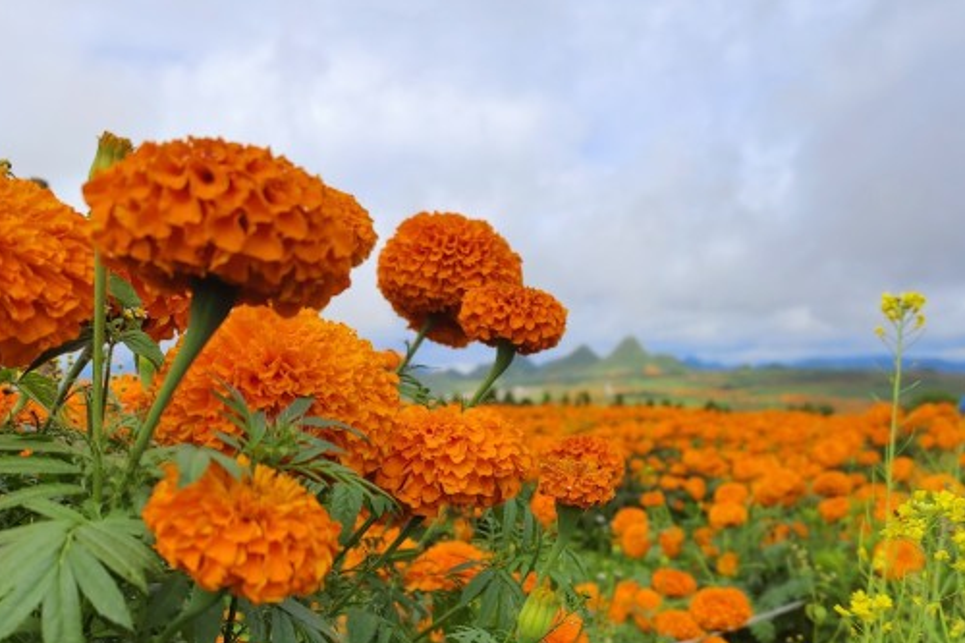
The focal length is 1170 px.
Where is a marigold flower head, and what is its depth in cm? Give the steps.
Pixel: (228, 223)
Opposite edges: (85, 192), (371, 250)
Apparent span = √((371 − 85)² + (250 − 192)²) = 292 px
Physical span ≈ 8.6 cm
Distance = focal length × physical span ÷ apparent span = 1170 × 8.6 ÷ 292 = 34.5 cm
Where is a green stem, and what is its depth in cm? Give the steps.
Pixel: (97, 373)
Opposite edges: (95, 503), (99, 253)
Apparent span = √((99 − 95)² + (503 − 253)²) = 250 px
Physical span ≈ 8.0 cm
Distance = focal length × physical span ÷ apparent span = 1170 × 8.0 ÷ 250 = 37.4 cm
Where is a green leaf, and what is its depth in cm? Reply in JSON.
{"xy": [64, 632], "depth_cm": 32.4}
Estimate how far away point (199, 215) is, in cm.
33.6
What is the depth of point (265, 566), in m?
0.337
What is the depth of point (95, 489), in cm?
37.2
